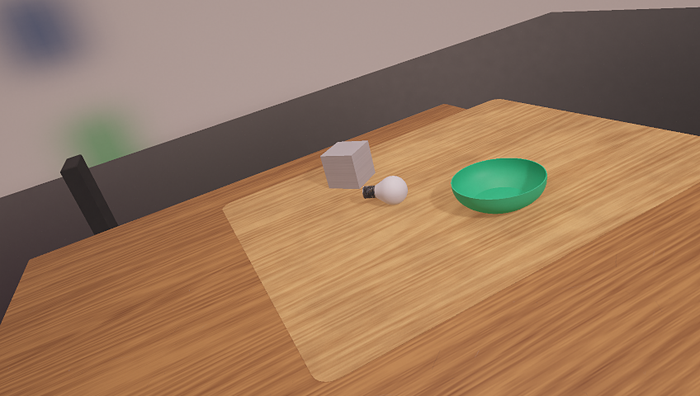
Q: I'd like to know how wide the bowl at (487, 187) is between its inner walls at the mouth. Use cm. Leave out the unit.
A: 10.1
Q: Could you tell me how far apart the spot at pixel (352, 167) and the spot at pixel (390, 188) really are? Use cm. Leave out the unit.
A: 9.3
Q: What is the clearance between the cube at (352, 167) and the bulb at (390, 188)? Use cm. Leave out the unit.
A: 4.7
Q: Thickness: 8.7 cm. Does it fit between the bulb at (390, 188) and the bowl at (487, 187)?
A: No
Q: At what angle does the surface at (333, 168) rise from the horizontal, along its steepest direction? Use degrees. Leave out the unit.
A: 90
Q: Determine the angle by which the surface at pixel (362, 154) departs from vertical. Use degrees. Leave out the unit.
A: 0
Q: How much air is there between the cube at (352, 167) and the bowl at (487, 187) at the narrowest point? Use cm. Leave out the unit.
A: 14.8
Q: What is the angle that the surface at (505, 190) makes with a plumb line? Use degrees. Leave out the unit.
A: 88
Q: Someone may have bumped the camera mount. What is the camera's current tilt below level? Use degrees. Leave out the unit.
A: 25
